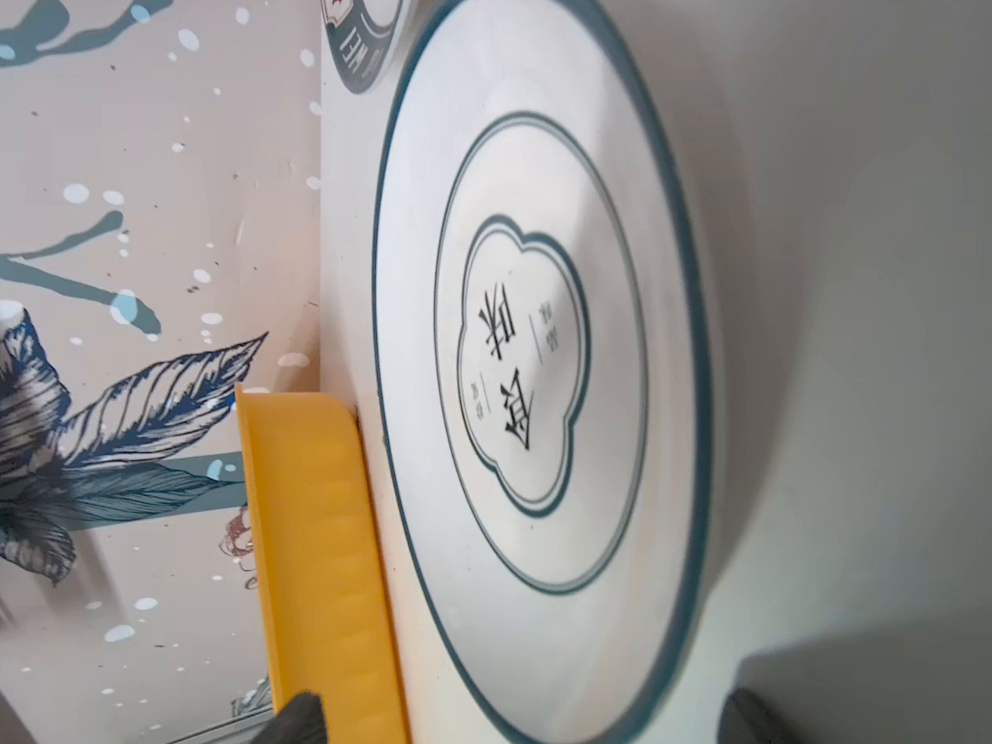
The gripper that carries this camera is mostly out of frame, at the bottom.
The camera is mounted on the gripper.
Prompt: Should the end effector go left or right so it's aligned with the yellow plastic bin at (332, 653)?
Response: Hmm, left.

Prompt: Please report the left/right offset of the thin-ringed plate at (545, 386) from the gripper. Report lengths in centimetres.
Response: 0.7 centimeters to the right, more or less.

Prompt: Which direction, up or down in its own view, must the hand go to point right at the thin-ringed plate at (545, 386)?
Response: Needs to go up.

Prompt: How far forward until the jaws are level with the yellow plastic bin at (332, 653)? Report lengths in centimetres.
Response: 15.7 centimeters more.

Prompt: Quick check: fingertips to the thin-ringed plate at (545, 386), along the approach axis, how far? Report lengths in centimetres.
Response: About 6.8 centimeters.

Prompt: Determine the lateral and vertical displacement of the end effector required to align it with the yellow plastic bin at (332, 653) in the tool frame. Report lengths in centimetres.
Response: It's 11.0 centimeters to the left and 16.8 centimeters down.

